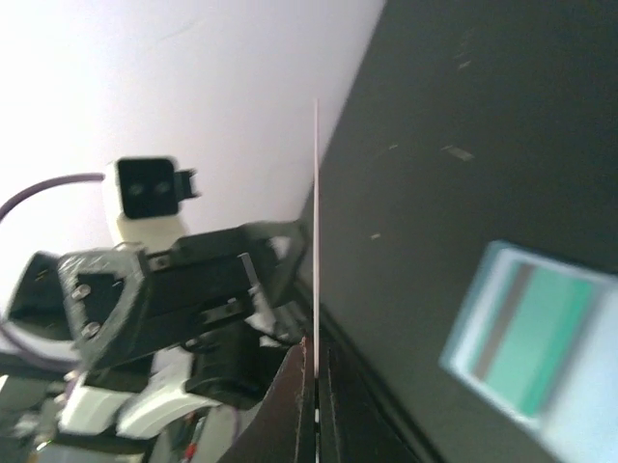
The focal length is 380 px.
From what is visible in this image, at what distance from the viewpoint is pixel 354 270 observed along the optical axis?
0.46 metres

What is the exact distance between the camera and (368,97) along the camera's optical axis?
0.56 meters

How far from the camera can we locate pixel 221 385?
37.4cm

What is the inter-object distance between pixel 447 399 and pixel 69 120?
2.067 ft

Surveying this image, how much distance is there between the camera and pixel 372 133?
516mm

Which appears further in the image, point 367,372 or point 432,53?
point 432,53

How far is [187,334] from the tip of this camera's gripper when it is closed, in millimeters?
164

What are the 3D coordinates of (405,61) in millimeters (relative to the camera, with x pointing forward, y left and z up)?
(491, -131, 224)

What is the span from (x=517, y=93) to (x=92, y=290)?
343 mm

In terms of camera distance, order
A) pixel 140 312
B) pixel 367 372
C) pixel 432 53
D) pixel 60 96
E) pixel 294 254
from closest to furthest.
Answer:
pixel 140 312, pixel 294 254, pixel 367 372, pixel 432 53, pixel 60 96

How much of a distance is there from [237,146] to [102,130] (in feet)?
0.70

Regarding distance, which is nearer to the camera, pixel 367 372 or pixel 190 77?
pixel 367 372

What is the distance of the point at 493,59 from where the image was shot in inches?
13.61

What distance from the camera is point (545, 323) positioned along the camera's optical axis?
223 millimetres

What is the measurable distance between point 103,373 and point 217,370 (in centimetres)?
10.3

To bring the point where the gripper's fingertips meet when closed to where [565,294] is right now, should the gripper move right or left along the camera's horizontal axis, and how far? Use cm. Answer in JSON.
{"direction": "right", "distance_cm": 14.9}

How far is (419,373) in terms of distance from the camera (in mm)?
316

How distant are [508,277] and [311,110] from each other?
20.46 inches

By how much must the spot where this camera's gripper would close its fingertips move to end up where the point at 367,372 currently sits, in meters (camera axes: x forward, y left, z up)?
(0.281, -0.059, -0.107)

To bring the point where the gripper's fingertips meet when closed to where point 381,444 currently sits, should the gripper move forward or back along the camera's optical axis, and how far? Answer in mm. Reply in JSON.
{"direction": "back", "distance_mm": 42}

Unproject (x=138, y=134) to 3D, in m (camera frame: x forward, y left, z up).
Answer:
(0.617, 0.273, 0.161)

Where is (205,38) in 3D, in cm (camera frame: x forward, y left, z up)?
(60.7, 16.2, 31.6)

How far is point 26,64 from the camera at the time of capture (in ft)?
1.76

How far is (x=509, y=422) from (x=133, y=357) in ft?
0.77

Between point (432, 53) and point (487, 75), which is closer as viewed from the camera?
point (487, 75)

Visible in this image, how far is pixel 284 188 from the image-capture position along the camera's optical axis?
71.7cm

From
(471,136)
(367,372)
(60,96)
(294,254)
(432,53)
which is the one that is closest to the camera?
(294,254)
